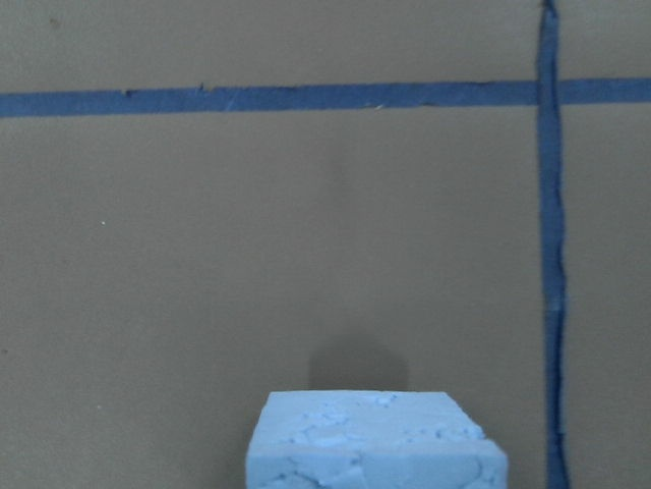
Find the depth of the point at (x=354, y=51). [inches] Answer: 7.4 in
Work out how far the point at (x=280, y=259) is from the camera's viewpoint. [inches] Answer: 7.3 in
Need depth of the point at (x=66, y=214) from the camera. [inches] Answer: 7.3 in
